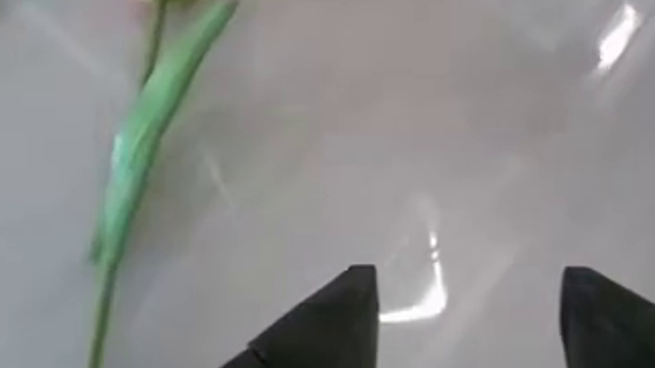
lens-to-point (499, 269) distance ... 243 mm
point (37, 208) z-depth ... 225 mm
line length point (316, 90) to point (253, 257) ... 68 mm
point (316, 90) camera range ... 254 mm
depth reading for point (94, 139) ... 235 mm
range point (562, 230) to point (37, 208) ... 188 mm
